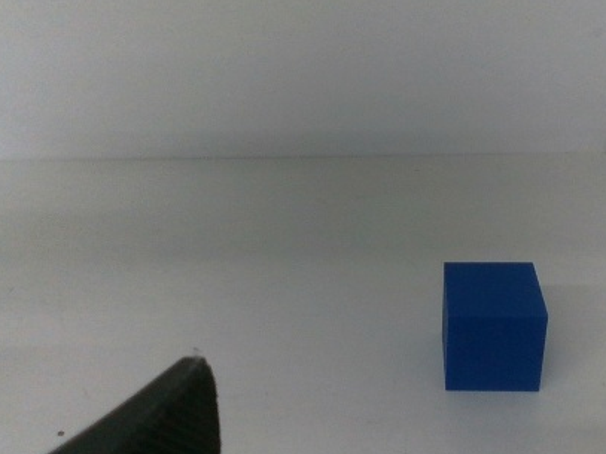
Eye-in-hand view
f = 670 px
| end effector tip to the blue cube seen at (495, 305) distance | 22.1 cm. |
